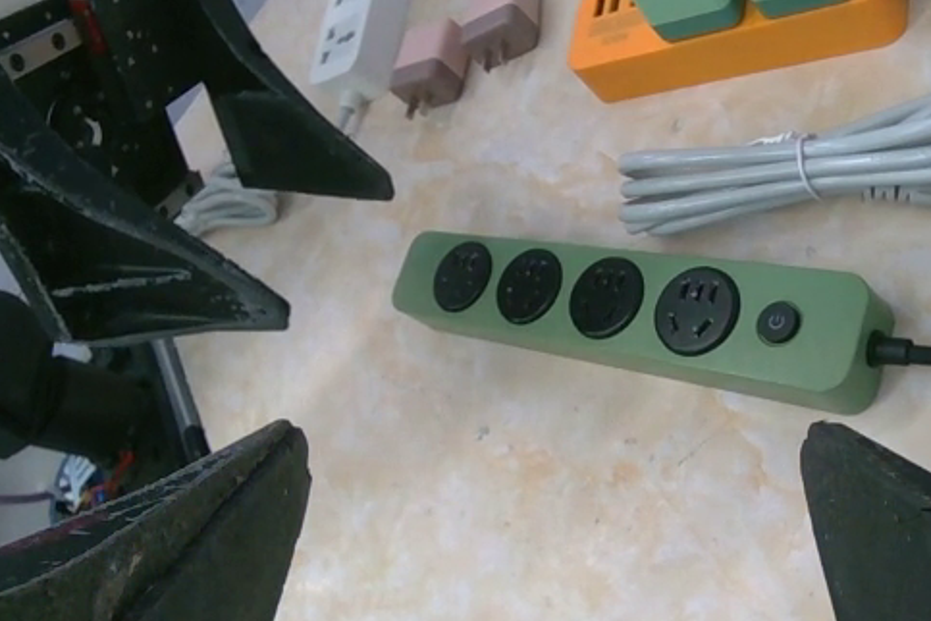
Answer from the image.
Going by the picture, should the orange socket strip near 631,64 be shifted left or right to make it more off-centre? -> Right
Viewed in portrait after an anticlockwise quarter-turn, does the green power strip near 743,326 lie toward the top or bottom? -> Top
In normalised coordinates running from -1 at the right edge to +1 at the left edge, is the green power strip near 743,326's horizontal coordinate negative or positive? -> Negative
